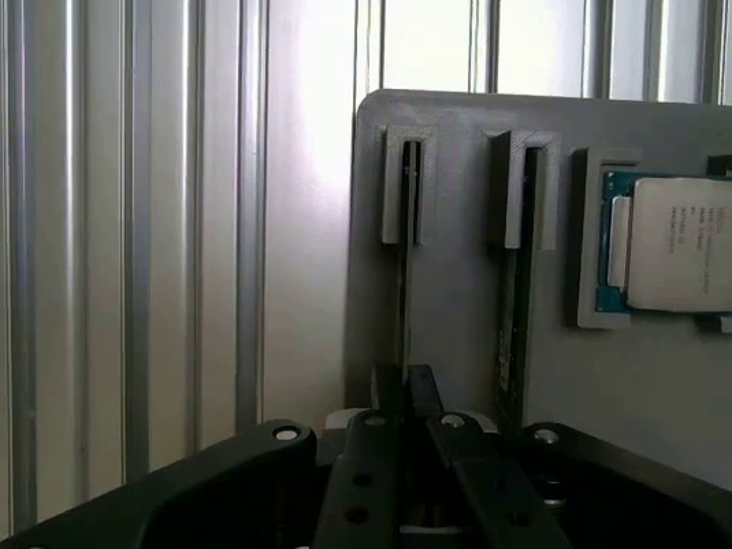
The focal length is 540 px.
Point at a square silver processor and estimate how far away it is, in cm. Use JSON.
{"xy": [688, 221], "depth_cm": 16.7}
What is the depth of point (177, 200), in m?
0.186
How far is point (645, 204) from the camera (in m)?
0.167
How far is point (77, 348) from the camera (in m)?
0.186
